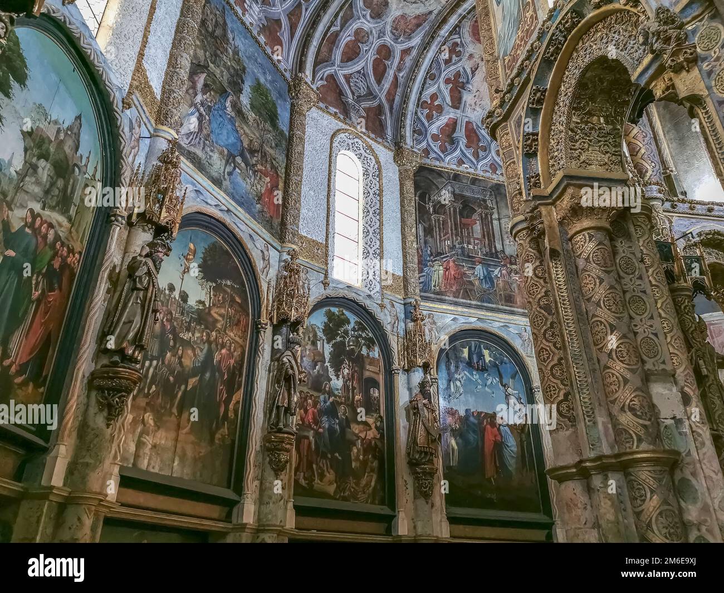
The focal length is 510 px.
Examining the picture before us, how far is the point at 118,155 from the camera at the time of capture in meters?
8.20

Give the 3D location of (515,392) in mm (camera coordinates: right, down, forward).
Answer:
(4891, 3072, 16125)

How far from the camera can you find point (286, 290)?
1227 cm

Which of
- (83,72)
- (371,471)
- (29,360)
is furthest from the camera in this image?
(371,471)

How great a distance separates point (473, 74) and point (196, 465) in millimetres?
18165

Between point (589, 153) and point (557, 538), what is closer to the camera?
point (589, 153)

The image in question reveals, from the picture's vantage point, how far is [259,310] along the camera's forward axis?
11844mm

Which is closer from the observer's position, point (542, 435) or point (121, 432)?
point (121, 432)

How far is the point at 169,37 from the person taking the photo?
34.7ft

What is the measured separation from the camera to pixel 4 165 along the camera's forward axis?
19.0 feet

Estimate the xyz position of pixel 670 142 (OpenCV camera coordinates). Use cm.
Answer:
(1102, -548, 1805)

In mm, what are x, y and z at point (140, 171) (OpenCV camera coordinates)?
(-3863, -2172, 8805)

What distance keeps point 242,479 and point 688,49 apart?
32.2 feet

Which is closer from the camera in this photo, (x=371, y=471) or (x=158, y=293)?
(x=158, y=293)

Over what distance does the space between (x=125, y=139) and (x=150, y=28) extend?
2.88m

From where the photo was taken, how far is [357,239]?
1602 cm

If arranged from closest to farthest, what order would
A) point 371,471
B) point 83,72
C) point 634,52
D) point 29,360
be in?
point 634,52 < point 29,360 < point 83,72 < point 371,471

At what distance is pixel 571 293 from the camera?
591cm

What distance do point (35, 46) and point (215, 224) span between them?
5010 millimetres

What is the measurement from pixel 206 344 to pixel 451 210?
37.3 ft

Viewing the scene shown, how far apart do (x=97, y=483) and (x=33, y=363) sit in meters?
1.79

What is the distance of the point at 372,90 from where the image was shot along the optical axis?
1878cm

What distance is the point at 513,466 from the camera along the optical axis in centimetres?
1496
